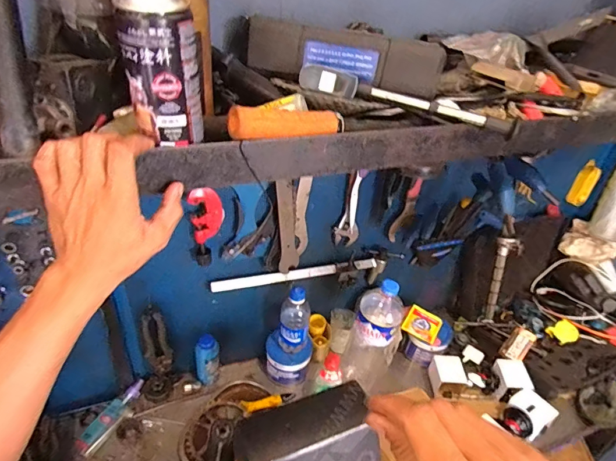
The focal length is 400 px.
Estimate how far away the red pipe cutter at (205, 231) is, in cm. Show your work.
Opposite edges: (197, 188), (209, 264)
Real span parallel to the image plane ≈ 13.4 cm
Span in pixels = √((209 − 197)² + (264 − 188)²) = 77 px
Distance = focal length × real span / span in pixels = 400 × 13.4 / 77 = 69.6 cm
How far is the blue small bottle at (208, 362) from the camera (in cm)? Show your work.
Opposite edges: (206, 333), (206, 385)
Real span parallel to the image plane ≈ 11.3 cm
Span in pixels = 385 − 333 = 52 px
Distance = focal length × real span / span in pixels = 400 × 11.3 / 52 = 86.9 cm
